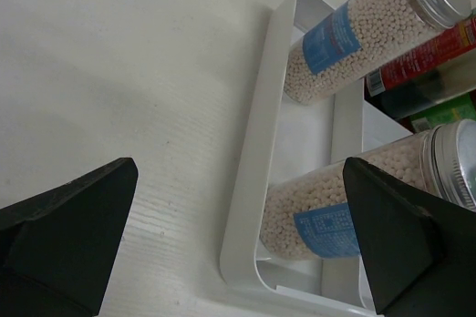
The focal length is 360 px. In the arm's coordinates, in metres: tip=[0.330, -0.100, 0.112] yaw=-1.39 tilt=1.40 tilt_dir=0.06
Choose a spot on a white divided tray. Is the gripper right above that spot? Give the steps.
White divided tray: at (291, 139)
Going straight down, the gripper lands at: (149, 213)
Gap right in the image: about 0.117 m
Gap up in the image: about 0.080 m
Image right, in the arm's axes = (cos(yaw), sin(yaw)) = (cos(-1.39), sin(-1.39)) = (0.180, -0.984)
Image up, in the arm's axes = (-sin(yaw), cos(yaw)) = (0.984, 0.180)
Move = gap right * image right + gap up * image up = 0.117 * (0.180, -0.984) + 0.080 * (0.984, 0.180) = (0.100, -0.101) m
New position = tip + move = (0.330, -0.100) + (0.100, -0.101) = (0.430, -0.201) m
Length of the move = sqrt(0.100^2 + (-0.101)^2) = 0.142 m
Lined up (within 0.02 m)? 0.142 >= 0.02, so no
